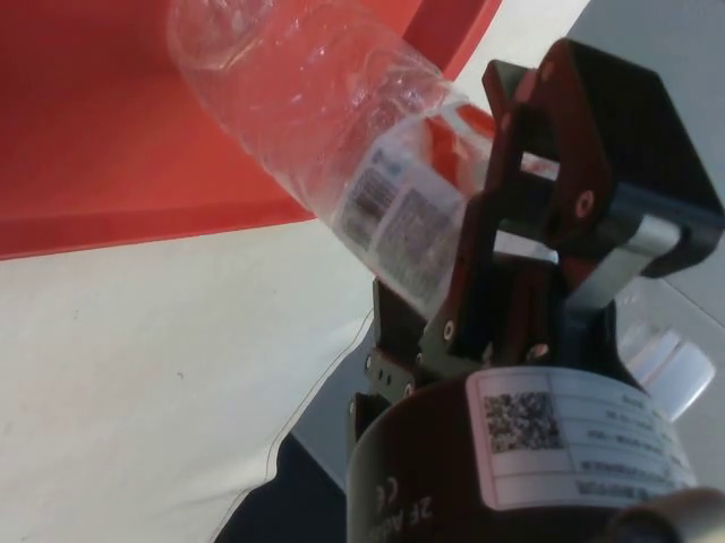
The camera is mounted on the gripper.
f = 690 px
> Tell me the distance from the viewpoint to pixel (104, 20).
9.7 inches.
> What's the straight distance from the tray at (92, 112) over to pixel (42, 78)?
1.1 inches.
> What is the distance between the camera and the tray at (92, 112)?
10.6 inches.
> How far into the scene is pixel (261, 98), counting from the camera?
9.7 inches.
> Which of the two, pixel (125, 59) or pixel (228, 243), is further from the camera?
Pixel (228, 243).
> Where along the depth axis is pixel (189, 489), counting from the camera?
26.9 inches.
> Tell me the distance from the camera to pixel (263, 310).
20.4 inches.
> What distance is pixel (42, 78) from the camera at?
9.6 inches.
